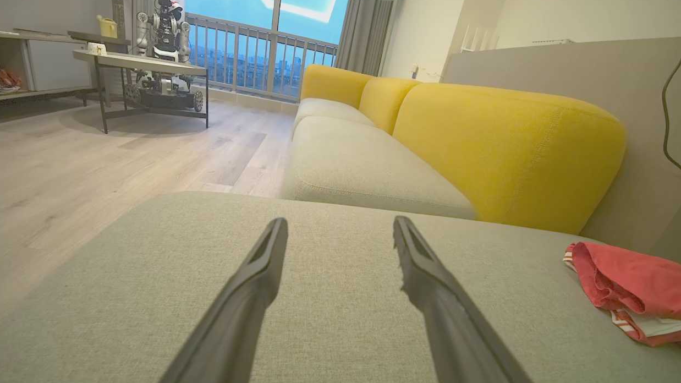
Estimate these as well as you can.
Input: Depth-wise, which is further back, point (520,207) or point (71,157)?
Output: point (71,157)
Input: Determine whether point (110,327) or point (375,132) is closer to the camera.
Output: point (110,327)
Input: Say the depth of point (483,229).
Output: 52.7cm
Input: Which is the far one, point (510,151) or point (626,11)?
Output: point (626,11)
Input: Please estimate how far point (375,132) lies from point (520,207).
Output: 89.4cm
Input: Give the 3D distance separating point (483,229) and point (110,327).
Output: 57.3cm
